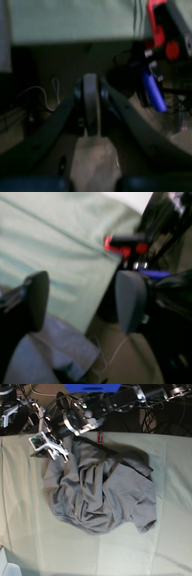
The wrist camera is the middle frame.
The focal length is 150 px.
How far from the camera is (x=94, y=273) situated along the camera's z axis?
0.956ft

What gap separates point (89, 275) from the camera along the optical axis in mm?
289

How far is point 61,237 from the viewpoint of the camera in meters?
0.31

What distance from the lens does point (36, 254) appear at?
286mm

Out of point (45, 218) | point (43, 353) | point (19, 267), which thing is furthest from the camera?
point (45, 218)

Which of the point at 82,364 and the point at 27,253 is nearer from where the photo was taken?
the point at 82,364

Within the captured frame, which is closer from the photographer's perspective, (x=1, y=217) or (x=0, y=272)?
(x=0, y=272)

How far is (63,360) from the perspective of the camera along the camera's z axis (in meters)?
0.22

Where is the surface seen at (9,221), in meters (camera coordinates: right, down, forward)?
(-0.195, -0.149, 0.311)

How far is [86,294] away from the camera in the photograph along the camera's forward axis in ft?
0.90

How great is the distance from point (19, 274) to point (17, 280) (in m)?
0.01

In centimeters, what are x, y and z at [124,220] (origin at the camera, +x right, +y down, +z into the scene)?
(6.5, -15.6, 34.2)

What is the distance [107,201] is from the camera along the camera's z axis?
1.179 feet

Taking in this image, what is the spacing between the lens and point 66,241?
0.31m

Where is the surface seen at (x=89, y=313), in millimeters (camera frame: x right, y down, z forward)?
(-13, 47, 262)

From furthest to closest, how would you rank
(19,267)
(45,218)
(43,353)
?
1. (45,218)
2. (19,267)
3. (43,353)

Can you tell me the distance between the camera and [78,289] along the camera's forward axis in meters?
0.27

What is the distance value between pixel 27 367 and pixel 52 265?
179 mm

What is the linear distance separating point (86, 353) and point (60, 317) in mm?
74

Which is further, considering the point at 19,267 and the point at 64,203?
the point at 64,203

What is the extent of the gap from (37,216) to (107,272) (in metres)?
0.21

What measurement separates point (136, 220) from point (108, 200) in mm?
88

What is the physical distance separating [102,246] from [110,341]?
19.4 centimetres
